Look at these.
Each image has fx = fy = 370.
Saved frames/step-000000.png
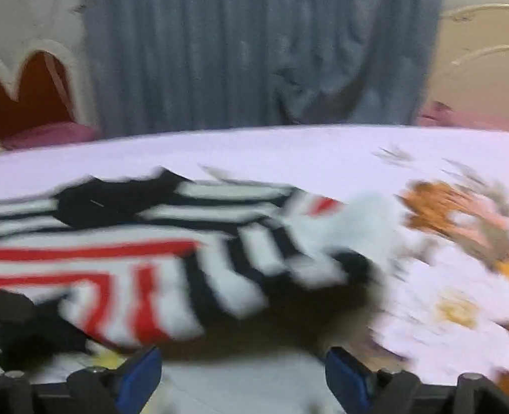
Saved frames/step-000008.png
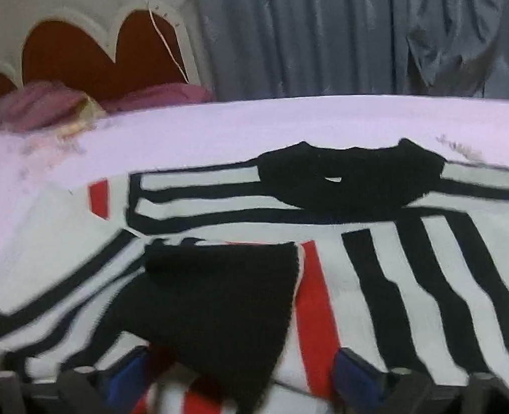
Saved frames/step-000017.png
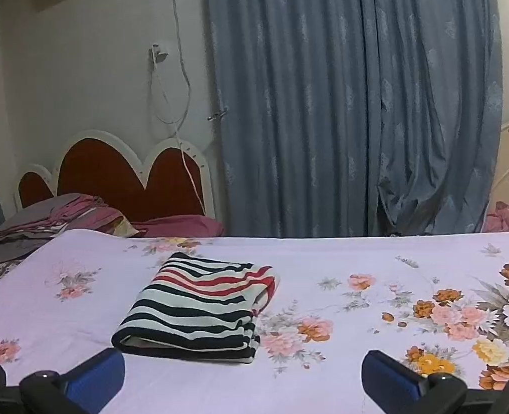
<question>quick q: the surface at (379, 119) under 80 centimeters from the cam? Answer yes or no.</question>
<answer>no</answer>
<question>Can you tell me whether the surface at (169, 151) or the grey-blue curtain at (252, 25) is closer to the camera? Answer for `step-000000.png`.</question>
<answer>the surface at (169, 151)</answer>
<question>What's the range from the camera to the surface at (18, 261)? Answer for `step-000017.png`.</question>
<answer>153.9 centimeters</answer>
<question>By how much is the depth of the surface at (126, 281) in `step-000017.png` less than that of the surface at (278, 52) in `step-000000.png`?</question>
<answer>66.6 centimeters</answer>
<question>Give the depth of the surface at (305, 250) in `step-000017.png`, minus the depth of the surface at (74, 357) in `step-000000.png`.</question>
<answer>64.0 centimeters</answer>
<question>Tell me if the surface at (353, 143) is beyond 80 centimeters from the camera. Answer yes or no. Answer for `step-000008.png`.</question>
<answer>no</answer>
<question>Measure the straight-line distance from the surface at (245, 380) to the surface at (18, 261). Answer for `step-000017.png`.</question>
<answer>157.5 centimeters</answer>
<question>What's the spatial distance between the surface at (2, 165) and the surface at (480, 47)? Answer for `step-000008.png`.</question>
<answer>141.1 centimeters</answer>
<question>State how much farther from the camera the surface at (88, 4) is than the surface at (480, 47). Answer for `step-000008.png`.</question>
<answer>45.8 centimeters</answer>
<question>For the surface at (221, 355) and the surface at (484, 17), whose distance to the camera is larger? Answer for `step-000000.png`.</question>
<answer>the surface at (484, 17)</answer>
